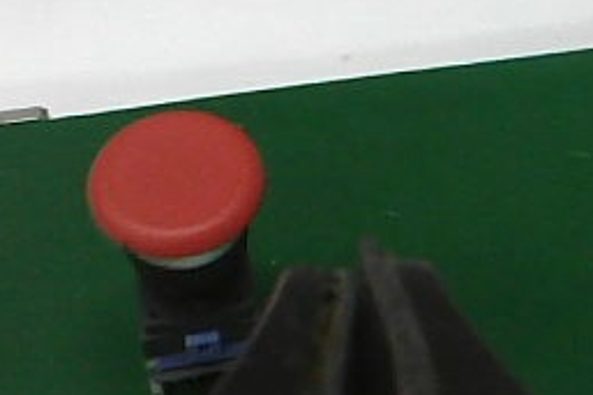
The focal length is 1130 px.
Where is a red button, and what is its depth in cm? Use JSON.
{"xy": [176, 183], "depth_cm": 23.6}
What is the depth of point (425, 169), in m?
0.339
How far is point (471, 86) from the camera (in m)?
0.359
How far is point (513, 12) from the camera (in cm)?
47.3
